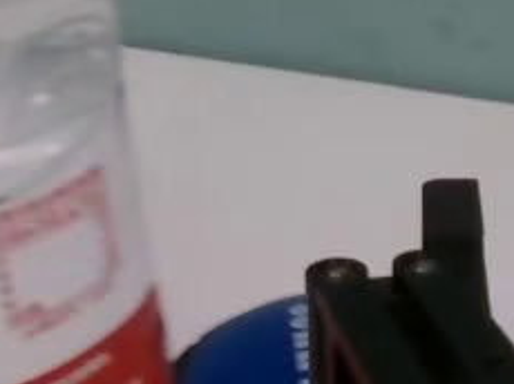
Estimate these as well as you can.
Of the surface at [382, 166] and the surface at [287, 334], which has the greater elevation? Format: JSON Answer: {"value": "surface at [287, 334]"}
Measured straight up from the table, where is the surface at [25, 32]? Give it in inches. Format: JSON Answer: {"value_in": 5.8}
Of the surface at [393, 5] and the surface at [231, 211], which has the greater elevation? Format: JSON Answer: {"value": "surface at [393, 5]"}
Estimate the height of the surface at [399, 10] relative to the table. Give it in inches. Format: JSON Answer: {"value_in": 1.2}
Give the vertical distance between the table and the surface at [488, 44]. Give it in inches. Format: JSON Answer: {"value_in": 0.8}
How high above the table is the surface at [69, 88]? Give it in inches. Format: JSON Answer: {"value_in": 5.4}
